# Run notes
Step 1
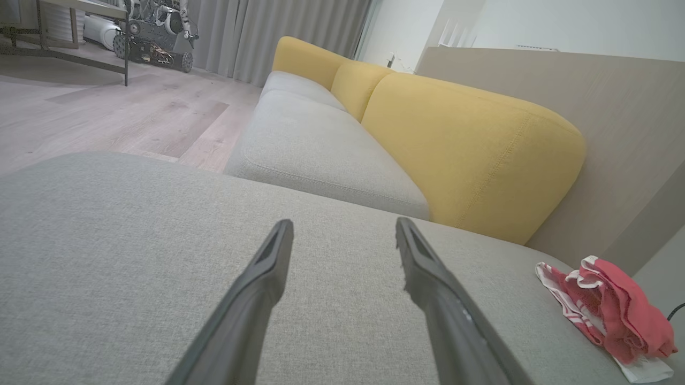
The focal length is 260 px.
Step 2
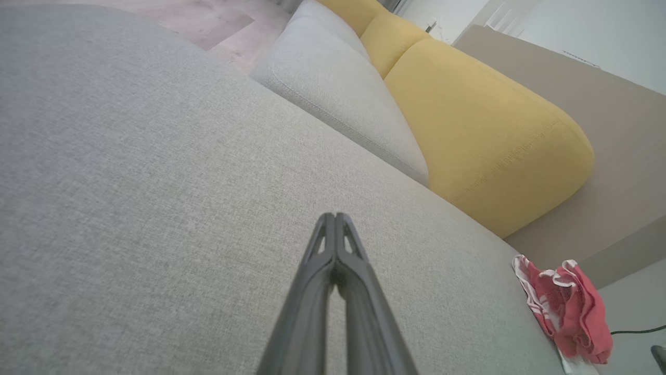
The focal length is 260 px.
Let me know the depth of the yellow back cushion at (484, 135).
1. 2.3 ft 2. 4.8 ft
1
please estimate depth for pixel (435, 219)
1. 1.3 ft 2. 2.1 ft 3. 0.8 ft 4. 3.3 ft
1
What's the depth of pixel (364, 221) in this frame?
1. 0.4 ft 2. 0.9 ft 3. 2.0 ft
2
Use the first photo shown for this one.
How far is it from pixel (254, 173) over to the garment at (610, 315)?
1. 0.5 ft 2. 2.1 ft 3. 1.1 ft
2
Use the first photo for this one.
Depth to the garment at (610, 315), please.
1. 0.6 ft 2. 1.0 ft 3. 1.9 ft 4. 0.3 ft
2
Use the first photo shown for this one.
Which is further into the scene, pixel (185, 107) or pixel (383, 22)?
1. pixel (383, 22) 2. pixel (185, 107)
1
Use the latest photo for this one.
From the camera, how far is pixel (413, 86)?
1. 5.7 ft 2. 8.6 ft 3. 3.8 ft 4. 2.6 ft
3
